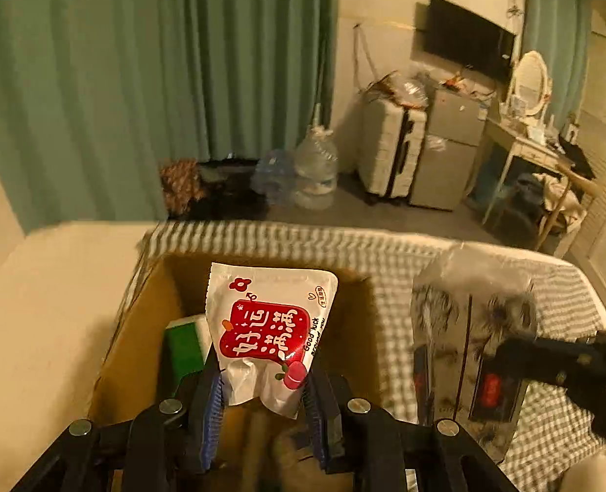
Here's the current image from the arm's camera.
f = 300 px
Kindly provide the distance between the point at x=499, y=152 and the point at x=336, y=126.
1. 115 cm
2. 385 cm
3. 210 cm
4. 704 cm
1. 115 cm
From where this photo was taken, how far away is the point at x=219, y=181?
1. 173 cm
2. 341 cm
1. 173 cm
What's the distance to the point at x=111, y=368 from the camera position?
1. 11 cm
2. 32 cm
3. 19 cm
3. 19 cm
